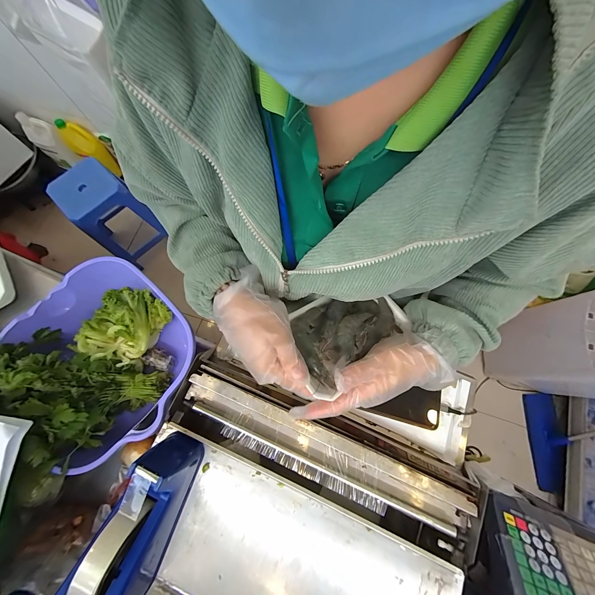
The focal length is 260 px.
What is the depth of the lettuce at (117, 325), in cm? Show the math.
Edges: (148, 288), (96, 358)
Actual size ~ 16.7 cm
Apparent size = sqrt((148 - 96)**2 + (358 - 288)**2) = 87 px
Distance from the camera = focal length * actual size / apparent size = 260 * 16.7 / 87 = 49.9 cm
